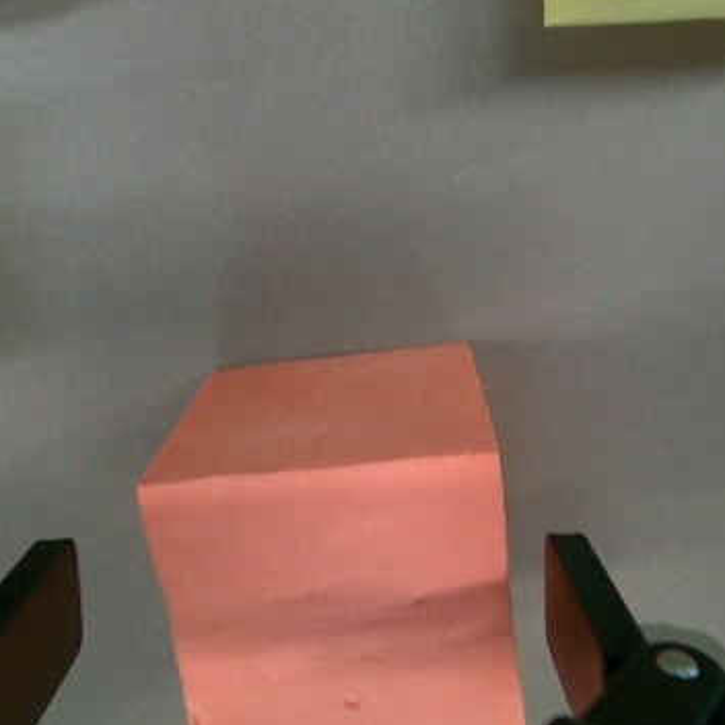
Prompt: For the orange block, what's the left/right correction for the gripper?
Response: Right by 0.4 cm.

